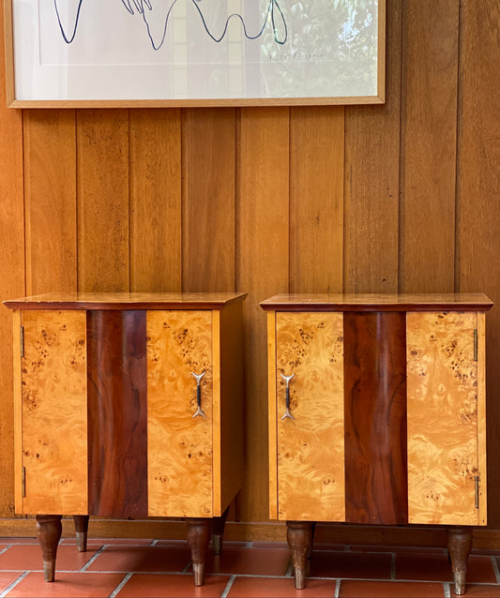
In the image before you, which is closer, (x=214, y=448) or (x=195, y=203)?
(x=214, y=448)

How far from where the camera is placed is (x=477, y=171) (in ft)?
8.42

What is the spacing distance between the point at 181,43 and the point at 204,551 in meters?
1.51

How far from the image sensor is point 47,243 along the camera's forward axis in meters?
2.74

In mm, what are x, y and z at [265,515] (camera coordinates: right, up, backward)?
(48, -688, -2695)

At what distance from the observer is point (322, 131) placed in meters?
2.62

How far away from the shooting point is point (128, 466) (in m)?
2.27

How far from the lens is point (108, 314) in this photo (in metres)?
2.26

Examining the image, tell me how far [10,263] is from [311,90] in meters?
1.11

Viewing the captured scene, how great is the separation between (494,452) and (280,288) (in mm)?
824

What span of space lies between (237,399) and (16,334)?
26.7 inches

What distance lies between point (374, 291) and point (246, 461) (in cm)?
67

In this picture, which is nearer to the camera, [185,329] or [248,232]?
[185,329]

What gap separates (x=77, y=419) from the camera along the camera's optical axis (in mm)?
2277

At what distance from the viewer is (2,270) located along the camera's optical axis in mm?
2750

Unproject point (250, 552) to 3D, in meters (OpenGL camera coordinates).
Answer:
(0.00, -0.77, -2.60)

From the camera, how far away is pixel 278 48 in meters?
2.59

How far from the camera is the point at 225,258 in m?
2.69

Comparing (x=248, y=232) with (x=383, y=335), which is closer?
(x=383, y=335)

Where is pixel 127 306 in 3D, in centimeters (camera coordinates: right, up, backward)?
(-32, -2, -224)

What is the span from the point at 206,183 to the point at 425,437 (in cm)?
106
